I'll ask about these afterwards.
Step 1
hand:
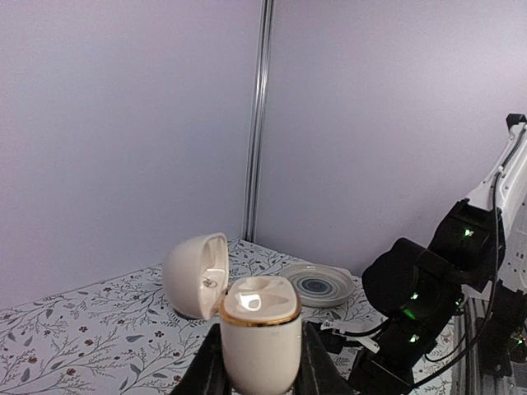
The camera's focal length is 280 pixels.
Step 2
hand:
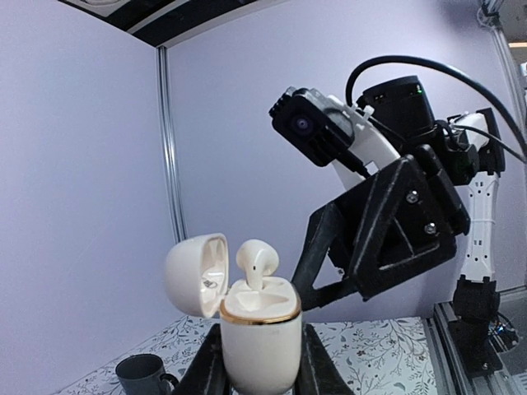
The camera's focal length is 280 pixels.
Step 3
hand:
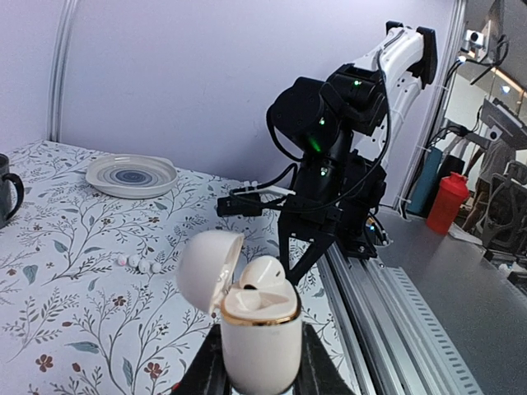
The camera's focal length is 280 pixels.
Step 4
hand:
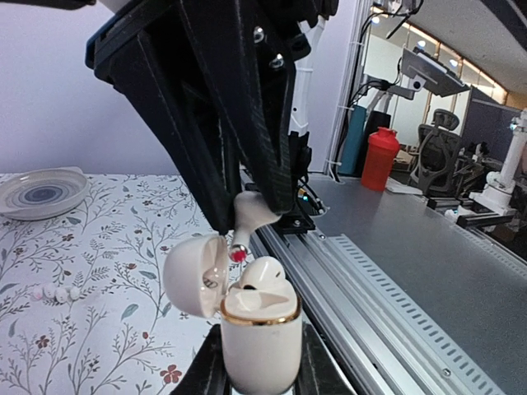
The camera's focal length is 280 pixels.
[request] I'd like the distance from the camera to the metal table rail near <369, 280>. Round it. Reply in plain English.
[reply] The metal table rail near <369, 280> sits 35 cm from the camera.
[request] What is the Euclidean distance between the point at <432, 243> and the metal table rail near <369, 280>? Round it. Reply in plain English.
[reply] The Euclidean distance from the point at <432, 243> to the metal table rail near <369, 280> measures 22 cm.
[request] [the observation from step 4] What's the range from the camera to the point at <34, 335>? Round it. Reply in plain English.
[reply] The range from the camera to the point at <34, 335> is 17 cm.
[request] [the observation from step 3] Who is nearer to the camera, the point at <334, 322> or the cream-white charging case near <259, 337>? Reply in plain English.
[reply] Weighing the point at <334, 322> against the cream-white charging case near <259, 337> for camera distance, the nearer is the cream-white charging case near <259, 337>.
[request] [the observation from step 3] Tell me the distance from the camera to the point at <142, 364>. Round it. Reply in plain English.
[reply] The point at <142, 364> sits 19 cm from the camera.
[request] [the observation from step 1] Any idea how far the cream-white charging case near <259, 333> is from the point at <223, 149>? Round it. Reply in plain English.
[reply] The segment joining the cream-white charging case near <259, 333> and the point at <223, 149> has a length of 79 cm.
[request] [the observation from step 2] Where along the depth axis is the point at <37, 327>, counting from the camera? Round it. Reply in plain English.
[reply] The camera is separated from the point at <37, 327> by 40 cm.
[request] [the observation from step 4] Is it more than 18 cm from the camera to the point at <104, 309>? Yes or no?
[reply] Yes
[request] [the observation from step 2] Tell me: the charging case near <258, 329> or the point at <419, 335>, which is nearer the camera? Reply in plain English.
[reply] Looking at the charging case near <258, 329> and the point at <419, 335>, what sits nearer the lens is the charging case near <258, 329>.
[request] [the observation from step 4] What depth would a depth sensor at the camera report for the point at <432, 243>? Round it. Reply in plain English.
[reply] The point at <432, 243> is at a depth of 47 cm.
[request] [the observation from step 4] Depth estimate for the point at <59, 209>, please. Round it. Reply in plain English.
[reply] In camera coordinates, the point at <59, 209> has a depth of 36 cm.
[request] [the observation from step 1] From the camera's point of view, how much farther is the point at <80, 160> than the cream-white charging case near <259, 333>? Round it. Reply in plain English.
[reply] The camera's distance to the point at <80, 160> is greater than its distance to the cream-white charging case near <259, 333> by 42 cm.
